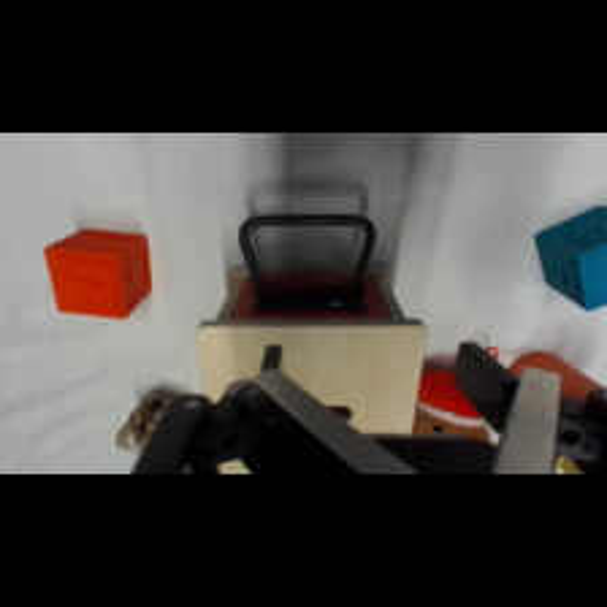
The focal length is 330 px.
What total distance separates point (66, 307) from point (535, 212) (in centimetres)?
41.4

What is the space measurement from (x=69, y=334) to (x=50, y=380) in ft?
0.243

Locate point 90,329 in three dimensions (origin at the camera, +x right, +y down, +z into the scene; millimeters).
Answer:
(-224, 23, 343)

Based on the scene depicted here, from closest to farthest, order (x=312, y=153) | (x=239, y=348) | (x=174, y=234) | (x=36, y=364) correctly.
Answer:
(x=239, y=348), (x=312, y=153), (x=174, y=234), (x=36, y=364)

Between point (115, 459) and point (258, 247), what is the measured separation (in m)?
0.355

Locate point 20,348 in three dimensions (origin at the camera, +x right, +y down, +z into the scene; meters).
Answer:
(-0.307, 0.044, 0.354)

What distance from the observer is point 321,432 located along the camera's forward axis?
8.1 cm

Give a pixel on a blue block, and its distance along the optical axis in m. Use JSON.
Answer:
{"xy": [581, 256], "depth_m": 0.256}

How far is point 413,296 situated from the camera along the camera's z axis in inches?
12.89

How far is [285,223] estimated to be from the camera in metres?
0.247

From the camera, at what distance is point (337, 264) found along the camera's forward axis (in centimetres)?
31.1

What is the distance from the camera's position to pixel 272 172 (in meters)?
0.275

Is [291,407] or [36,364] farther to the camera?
[36,364]

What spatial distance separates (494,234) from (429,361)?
5.78 inches

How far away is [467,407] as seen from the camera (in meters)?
0.323

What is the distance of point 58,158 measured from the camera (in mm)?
269

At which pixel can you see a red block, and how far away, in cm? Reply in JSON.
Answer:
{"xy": [98, 272], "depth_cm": 26.2}

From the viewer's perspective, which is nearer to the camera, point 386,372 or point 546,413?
point 546,413

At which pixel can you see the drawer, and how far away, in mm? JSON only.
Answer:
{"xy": [310, 291], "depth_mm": 259}

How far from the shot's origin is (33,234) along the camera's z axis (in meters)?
0.298
